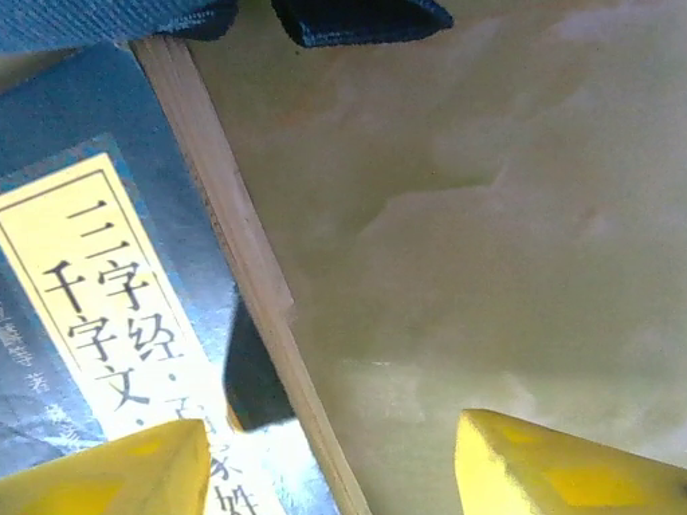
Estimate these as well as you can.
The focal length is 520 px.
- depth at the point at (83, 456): 3 inches
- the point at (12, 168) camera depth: 4 inches
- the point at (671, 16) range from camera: 3 inches
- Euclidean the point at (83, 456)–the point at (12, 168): 2 inches
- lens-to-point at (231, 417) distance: 5 inches
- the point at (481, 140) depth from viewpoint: 4 inches
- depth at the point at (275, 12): 3 inches
